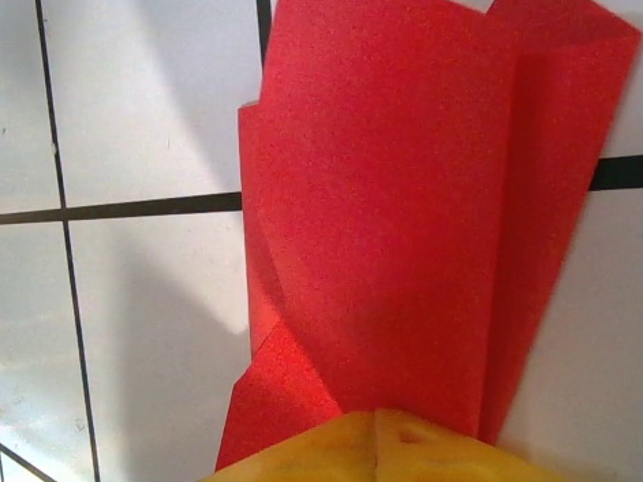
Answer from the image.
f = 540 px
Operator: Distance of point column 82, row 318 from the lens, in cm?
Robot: 17.4cm.
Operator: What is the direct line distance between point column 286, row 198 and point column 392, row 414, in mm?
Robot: 42mm.
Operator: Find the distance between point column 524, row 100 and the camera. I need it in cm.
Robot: 6.9cm.
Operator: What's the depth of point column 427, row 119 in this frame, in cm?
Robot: 7.8cm.
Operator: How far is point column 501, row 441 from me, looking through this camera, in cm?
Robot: 7.9cm.
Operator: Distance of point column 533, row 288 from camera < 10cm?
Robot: Yep.
